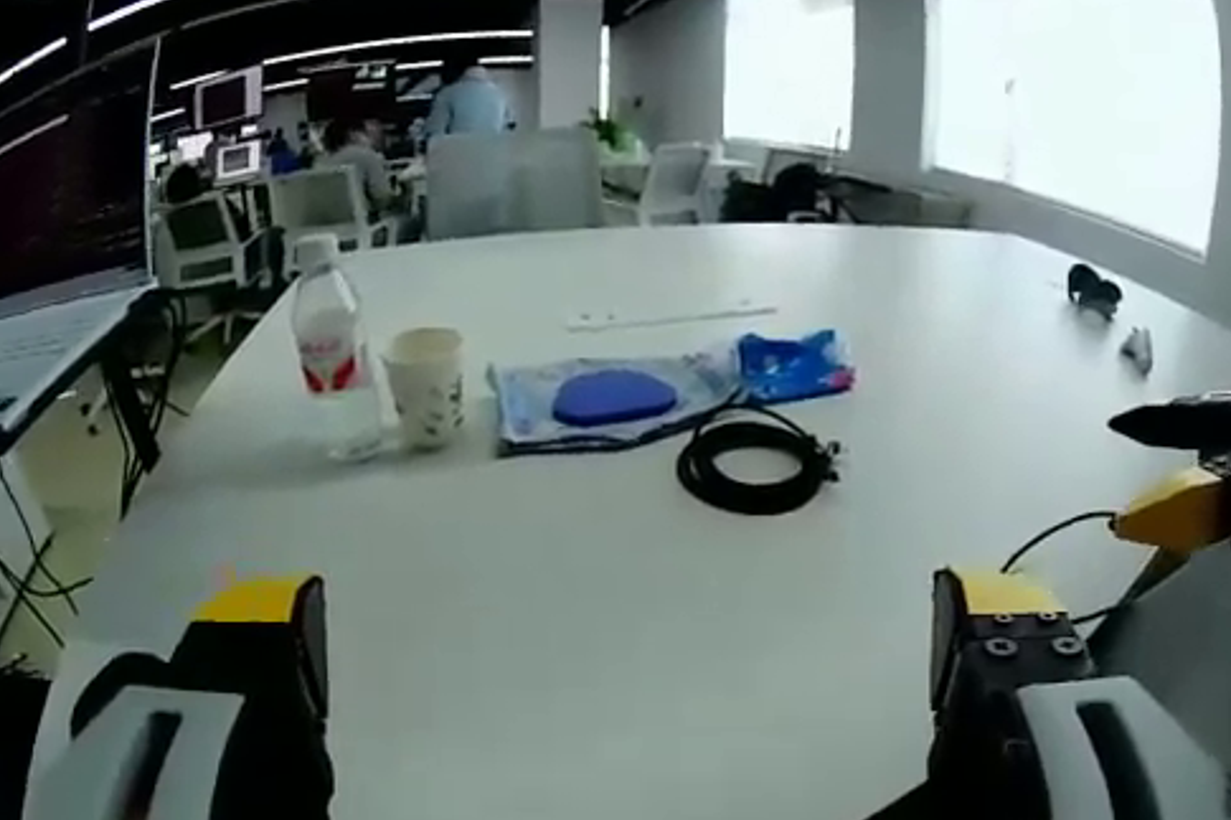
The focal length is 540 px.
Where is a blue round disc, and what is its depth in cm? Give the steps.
Position in the image: (597, 399)
Opposite edges: (555, 403), (674, 390)
Size in the image = sqrt((674 - 555)^2 + (403 - 390)^2) = 120 px
Physical size ≈ 10.6 cm
Depth = focal length * physical size / size in the image = 540 * 10.6 / 120 = 47.7 cm
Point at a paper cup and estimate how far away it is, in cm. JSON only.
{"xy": [435, 387], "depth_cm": 39.1}
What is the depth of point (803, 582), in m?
0.287
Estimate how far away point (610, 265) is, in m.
0.920
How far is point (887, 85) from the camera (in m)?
2.647
